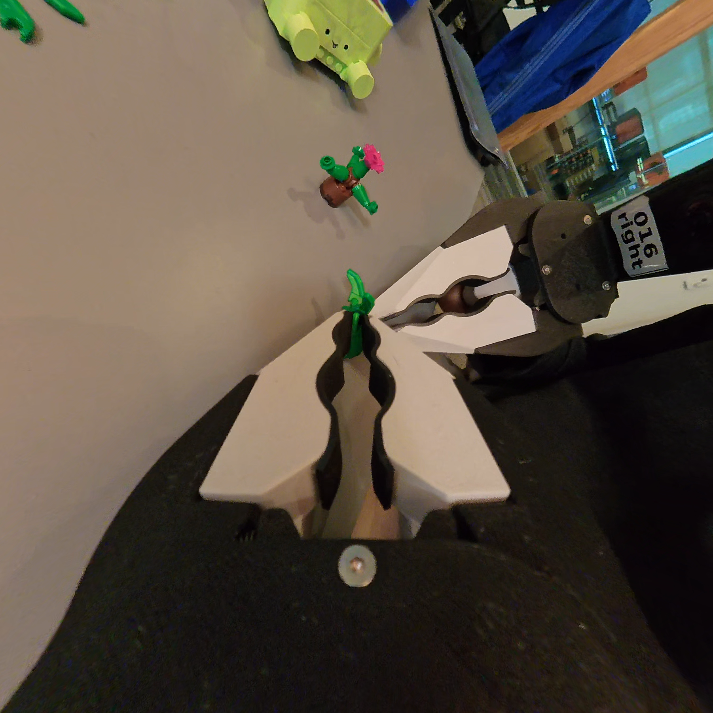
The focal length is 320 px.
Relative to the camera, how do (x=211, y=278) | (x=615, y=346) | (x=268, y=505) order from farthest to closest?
(x=615, y=346) → (x=211, y=278) → (x=268, y=505)

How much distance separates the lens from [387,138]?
0.837ft

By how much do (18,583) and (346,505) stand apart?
0.11 m

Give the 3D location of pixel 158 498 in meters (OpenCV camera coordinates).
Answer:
(-0.039, 0.028, 0.065)

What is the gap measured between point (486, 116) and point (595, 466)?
457 millimetres

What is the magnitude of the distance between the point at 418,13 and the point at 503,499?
53.8 cm

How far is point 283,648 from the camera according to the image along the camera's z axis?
0.04 m

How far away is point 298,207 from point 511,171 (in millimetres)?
4250

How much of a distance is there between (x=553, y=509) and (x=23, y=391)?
0.13 metres

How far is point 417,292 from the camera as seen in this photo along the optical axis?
166 mm

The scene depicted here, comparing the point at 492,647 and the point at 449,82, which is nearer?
the point at 492,647

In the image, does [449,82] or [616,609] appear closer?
[616,609]

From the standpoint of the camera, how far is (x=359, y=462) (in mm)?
165

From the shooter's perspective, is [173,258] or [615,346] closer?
[173,258]

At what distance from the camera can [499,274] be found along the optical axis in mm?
175

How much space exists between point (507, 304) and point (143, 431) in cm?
17.7

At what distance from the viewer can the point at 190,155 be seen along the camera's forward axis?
0.13m

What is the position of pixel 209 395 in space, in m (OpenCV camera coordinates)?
(-0.054, 0.014, 0.120)

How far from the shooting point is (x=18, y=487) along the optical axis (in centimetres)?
8.3

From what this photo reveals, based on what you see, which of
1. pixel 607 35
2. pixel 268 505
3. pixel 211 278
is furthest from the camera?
pixel 607 35

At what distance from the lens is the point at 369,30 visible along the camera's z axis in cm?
19.0

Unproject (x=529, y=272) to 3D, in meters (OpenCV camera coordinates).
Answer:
(0.102, -0.050, 0.185)

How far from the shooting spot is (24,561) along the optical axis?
0.08 meters
